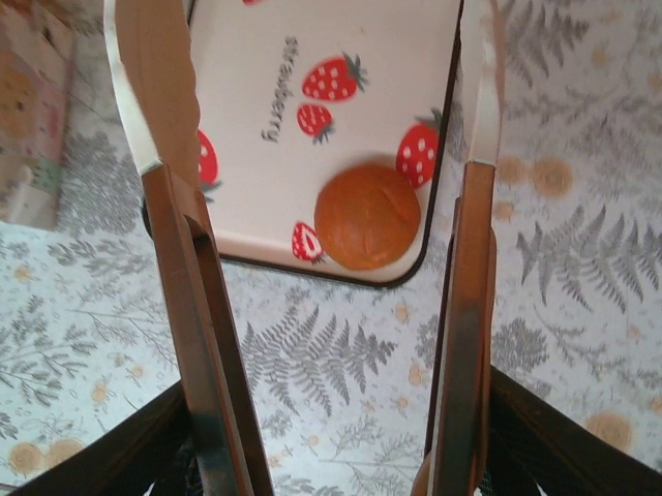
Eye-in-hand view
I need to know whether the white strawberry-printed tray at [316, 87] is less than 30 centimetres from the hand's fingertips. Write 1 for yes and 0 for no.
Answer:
0
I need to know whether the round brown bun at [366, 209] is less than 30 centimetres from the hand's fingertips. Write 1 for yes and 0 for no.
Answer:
1
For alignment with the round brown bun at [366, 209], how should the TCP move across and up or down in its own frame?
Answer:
2.5 centimetres to the right, 4.7 centimetres down
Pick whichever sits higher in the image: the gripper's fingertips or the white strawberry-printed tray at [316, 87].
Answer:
the white strawberry-printed tray at [316, 87]
